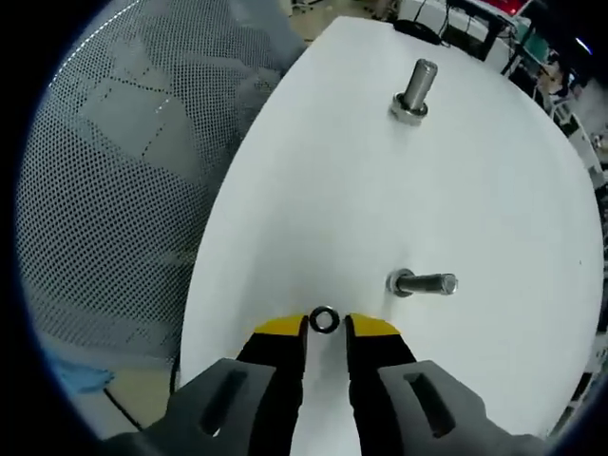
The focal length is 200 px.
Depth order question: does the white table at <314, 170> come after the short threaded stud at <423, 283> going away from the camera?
Yep.

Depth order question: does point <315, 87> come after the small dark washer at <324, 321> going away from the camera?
Yep.

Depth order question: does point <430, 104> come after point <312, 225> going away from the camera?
Yep.

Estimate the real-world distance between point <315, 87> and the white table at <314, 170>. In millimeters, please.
113

